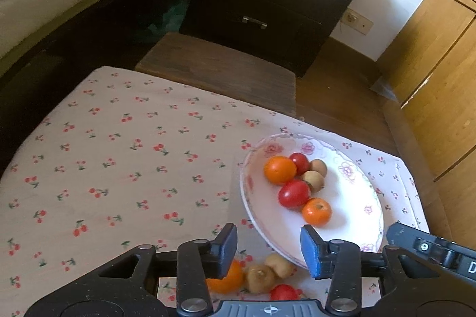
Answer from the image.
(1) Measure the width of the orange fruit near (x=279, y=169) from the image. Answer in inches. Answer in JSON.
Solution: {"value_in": 1.4}
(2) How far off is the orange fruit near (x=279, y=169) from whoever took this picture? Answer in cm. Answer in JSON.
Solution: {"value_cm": 28.3}
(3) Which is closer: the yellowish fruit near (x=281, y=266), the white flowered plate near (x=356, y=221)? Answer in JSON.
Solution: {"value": "yellowish fruit"}
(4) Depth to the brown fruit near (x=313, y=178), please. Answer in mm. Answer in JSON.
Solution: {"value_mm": 299}
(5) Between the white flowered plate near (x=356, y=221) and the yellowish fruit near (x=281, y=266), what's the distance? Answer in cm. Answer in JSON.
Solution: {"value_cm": 13.3}
